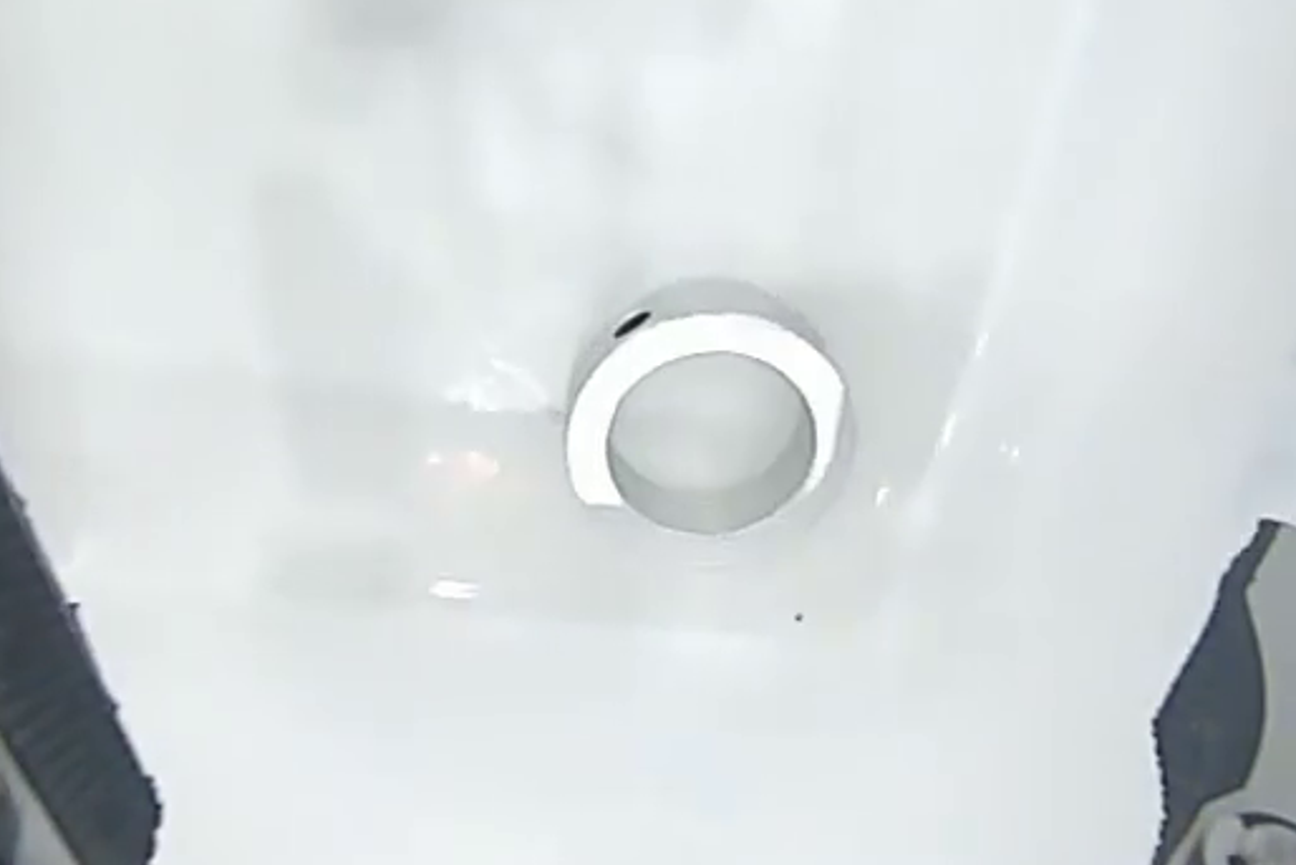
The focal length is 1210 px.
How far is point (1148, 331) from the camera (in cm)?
21.5
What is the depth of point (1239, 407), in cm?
22.3
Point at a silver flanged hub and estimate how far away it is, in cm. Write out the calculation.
Location: (707, 419)
Edge pixels: (568, 408), (845, 408)
Apparent span = 845 − 568 = 277 px
Physical span ≈ 4.6 cm
Distance from the camera = focal length × physical span ÷ apparent span = 1210 × 4.6 ÷ 277 = 20.1 cm
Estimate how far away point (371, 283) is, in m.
0.204
